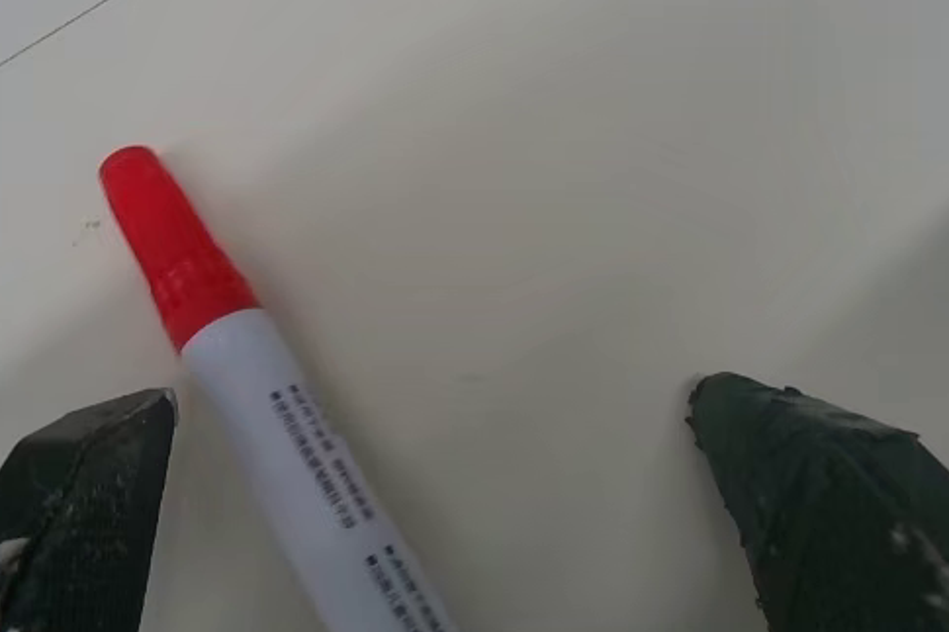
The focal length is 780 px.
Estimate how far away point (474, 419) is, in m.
0.12
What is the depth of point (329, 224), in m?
0.13
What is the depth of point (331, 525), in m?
0.10
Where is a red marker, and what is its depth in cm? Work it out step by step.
Pixel: (321, 519)
Opposite edges: (271, 519), (359, 468)
Size in pixels = sqrt((359 - 271)^2 + (519 - 468)^2) = 102 px
True size ≈ 1.3 cm
Distance = focal length * true size / size in pixels = 780 * 1.3 / 102 = 9.9 cm
